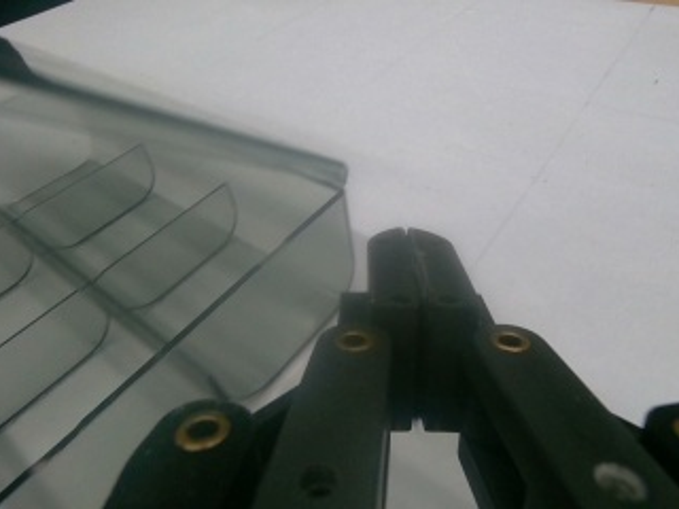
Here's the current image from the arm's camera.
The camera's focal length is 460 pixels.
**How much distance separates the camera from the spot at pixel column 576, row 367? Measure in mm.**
That's 133 mm.

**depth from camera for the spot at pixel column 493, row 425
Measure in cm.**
Roughly 6.2 cm from the viewpoint.

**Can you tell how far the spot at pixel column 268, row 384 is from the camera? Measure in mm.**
143 mm from the camera.

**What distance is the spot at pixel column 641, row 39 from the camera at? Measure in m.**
0.273 m or so.

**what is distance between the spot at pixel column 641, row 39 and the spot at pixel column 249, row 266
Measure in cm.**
I'd say 27.8 cm.

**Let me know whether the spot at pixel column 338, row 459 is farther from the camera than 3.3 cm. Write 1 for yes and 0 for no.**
1

